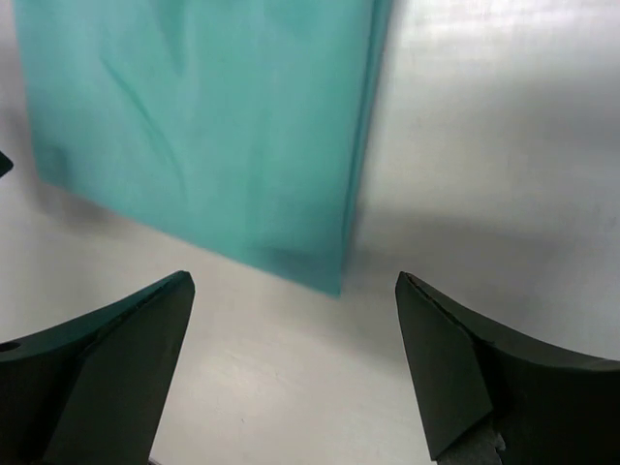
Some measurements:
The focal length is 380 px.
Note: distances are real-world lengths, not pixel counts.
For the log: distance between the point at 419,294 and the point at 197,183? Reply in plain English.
Looks like 154 millimetres.
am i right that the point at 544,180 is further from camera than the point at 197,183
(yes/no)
no
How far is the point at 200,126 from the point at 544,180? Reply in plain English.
Close to 167 millimetres.
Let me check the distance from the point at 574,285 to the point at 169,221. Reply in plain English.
224 millimetres or so.
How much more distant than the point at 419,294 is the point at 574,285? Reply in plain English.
25 millimetres farther.
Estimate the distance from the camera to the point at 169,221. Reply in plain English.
Maybe 250 millimetres.
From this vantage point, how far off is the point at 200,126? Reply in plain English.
Looks like 207 millimetres.
